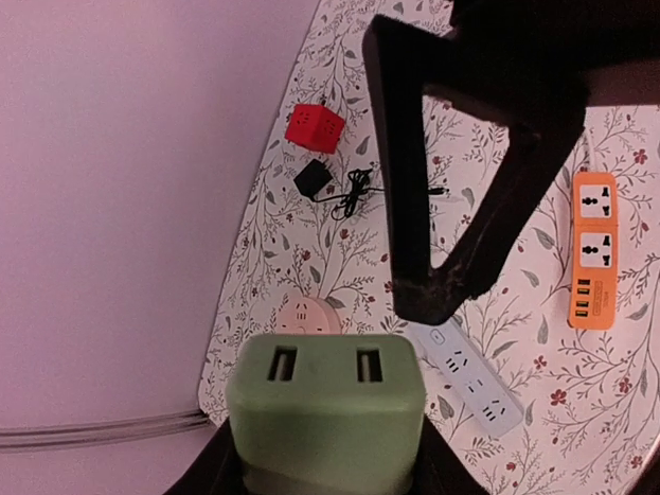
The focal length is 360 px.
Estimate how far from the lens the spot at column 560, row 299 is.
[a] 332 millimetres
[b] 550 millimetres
[a]
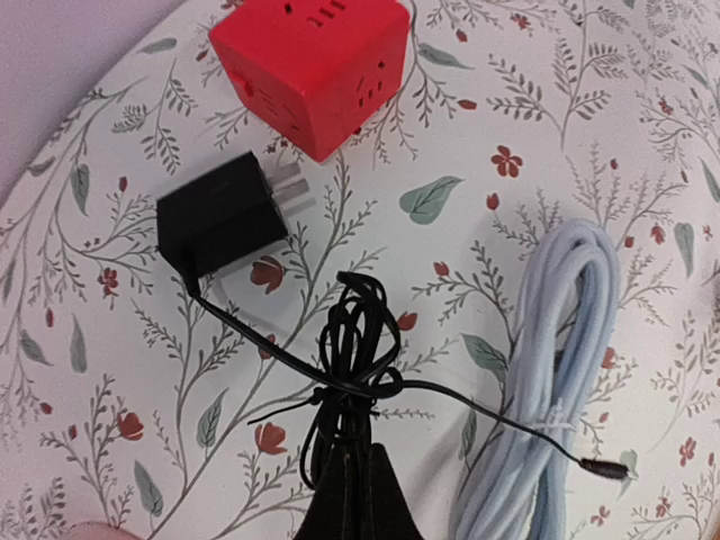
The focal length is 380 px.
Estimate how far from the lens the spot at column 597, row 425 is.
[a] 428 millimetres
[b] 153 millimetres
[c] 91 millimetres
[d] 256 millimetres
[b]
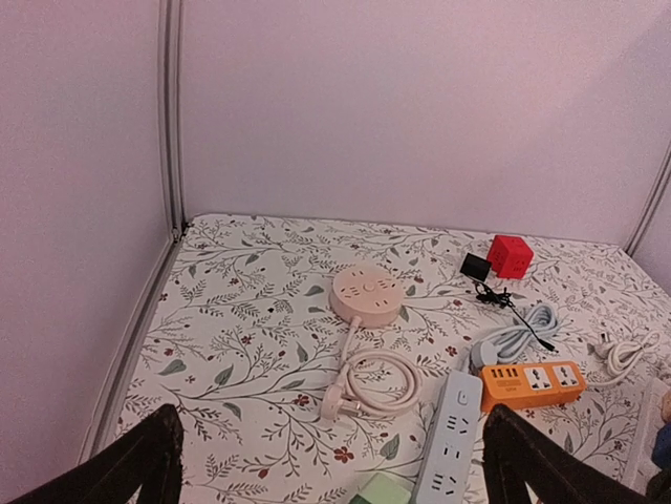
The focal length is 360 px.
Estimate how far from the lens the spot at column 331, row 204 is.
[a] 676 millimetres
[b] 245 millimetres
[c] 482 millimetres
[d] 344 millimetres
[a]
